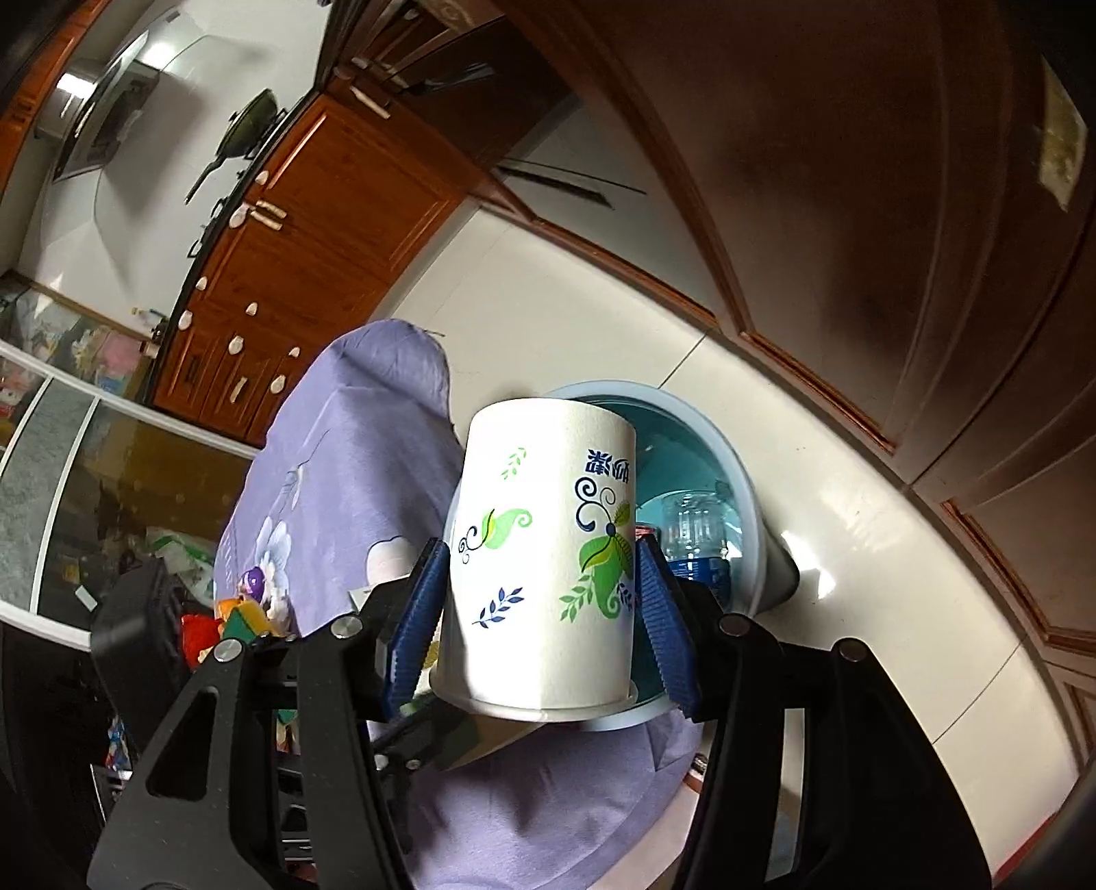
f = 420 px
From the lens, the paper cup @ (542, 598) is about 9.1 cm away.
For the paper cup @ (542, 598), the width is 4.7 cm.
